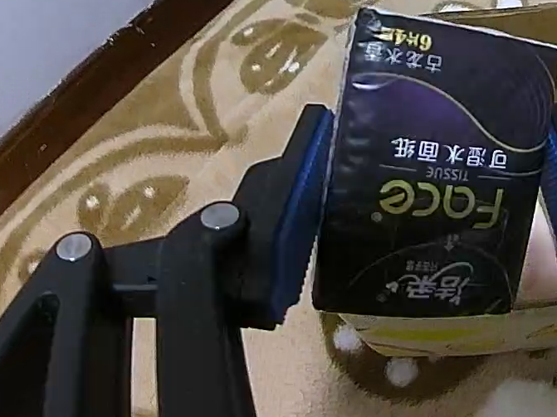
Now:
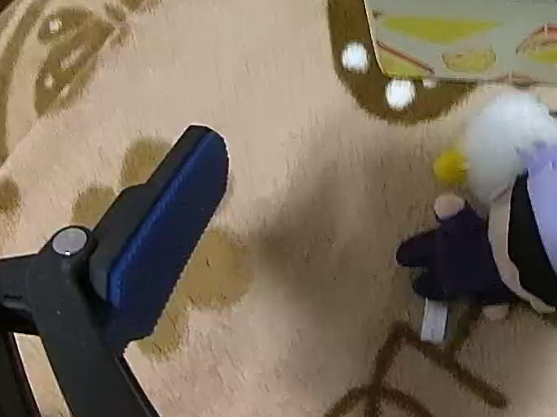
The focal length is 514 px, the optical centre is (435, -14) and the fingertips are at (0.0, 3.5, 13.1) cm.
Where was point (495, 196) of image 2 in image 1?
out of view
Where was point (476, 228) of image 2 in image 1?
out of view
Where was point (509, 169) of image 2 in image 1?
out of view
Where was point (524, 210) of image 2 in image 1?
out of view
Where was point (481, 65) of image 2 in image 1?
[489, 347]
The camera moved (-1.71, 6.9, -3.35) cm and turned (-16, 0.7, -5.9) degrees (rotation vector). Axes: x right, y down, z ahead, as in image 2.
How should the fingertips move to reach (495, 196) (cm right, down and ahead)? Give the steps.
Same point in image 1: out of view, so can't triangulate
Depth by eye: about 20.6 cm
Right of the camera: about 2.6 cm
Down from the camera: about 9.0 cm
Offset = (right, down, depth) - fingertips = (2.6, 9.0, 20.6) - (0.0, 3.5, 13.1) = (2.6, 5.5, 7.5) cm
Between the fingers? no
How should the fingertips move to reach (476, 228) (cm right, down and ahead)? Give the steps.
Same point in image 1: out of view, so can't triangulate
Depth by eye: about 20.3 cm
Right of the camera: about 1.8 cm
Down from the camera: about 10.5 cm
Offset = (right, down, depth) - fingertips = (1.8, 10.5, 20.3) - (0.0, 3.5, 13.1) = (1.8, 7.0, 7.2) cm
Between the fingers? no
